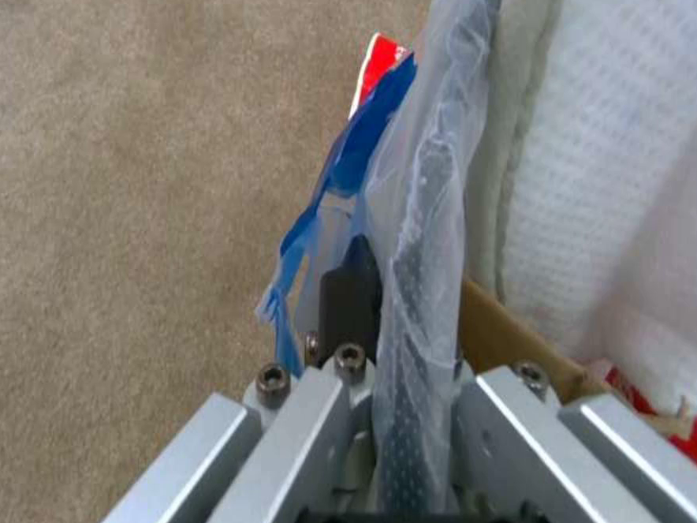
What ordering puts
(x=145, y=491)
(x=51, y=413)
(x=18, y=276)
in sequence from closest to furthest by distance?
(x=145, y=491) → (x=51, y=413) → (x=18, y=276)

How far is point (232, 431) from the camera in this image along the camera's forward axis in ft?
0.249

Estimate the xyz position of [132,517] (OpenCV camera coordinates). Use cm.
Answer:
(-3.4, 3.0, 5.9)

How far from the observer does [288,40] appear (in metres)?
0.570

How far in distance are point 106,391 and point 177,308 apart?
0.088 metres

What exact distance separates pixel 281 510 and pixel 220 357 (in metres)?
0.361

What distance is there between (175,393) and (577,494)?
0.385 meters

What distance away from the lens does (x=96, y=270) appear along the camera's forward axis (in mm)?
404

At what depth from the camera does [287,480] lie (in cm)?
6.5

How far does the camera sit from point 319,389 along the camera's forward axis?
85 mm

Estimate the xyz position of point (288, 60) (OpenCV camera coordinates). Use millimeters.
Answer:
(-87, -219, 557)

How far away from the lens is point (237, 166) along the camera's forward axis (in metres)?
0.481

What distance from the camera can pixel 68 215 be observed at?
41.8 centimetres

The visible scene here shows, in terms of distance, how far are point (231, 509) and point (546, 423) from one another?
2.36 inches

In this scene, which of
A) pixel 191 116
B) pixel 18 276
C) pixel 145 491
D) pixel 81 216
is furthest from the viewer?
pixel 191 116

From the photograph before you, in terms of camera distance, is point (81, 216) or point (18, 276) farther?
point (81, 216)

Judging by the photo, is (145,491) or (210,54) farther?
(210,54)

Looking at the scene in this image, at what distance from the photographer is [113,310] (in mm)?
393

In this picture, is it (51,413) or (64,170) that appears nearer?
(51,413)

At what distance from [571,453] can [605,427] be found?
1.4 cm

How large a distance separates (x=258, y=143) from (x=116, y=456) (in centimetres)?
30.8

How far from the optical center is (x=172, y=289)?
41.3 cm

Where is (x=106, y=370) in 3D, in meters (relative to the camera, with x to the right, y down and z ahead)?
(-0.240, 0.081, 0.372)
